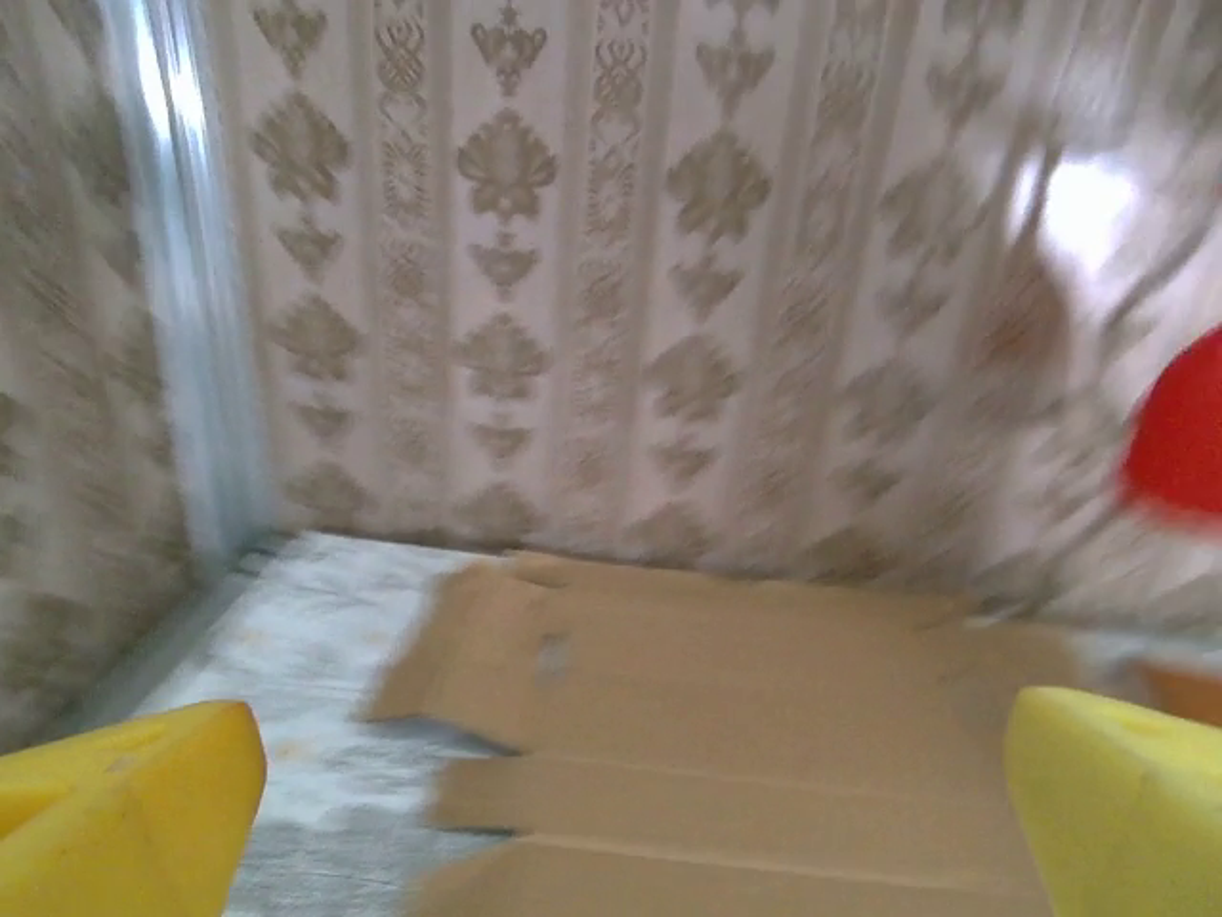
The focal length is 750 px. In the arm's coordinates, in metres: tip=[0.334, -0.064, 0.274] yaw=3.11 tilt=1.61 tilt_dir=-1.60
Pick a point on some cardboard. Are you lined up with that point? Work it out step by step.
Cardboard: at (739, 746)
Spot straight below the gripper: below the image
Offset right in the image ≈ 0.086 m
Offset up in the image ≈ 0.257 m
Image right, in the arm's axes = (cos(yaw), sin(yaw)) = (cos(3.11), sin(3.11)) = (-1.000, 0.032)
Image up, in the arm's axes = (-sin(yaw), cos(yaw)) = (-0.032, -1.000)
Move = offset right × image right + offset up × image up = 0.086 × (-1.000, 0.032) + 0.257 × (-0.032, -1.000) = (-0.094, -0.254) m
New position = tip + move = (0.334, -0.064) + (-0.094, -0.254) = (0.240, -0.318) m
Length of the move = √((-0.094)² + (-0.254)²) = 0.271 m
Lined up (within 0.02 m)? 0.271 ≥ 0.02, so no
